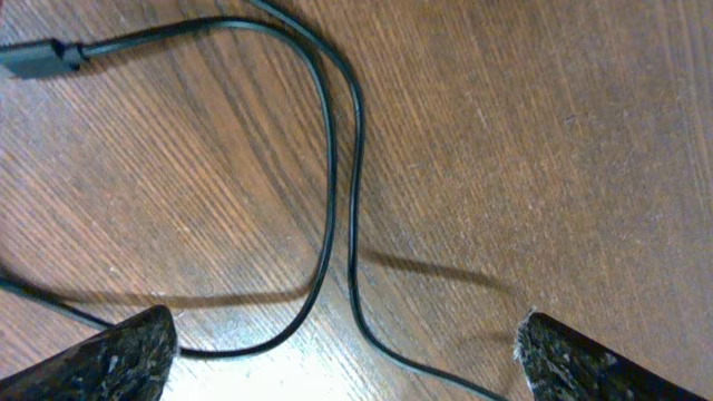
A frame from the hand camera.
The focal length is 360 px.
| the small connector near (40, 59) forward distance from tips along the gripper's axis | 41 mm |
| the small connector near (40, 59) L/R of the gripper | left |
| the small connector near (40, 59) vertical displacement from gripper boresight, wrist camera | up: 63 mm |
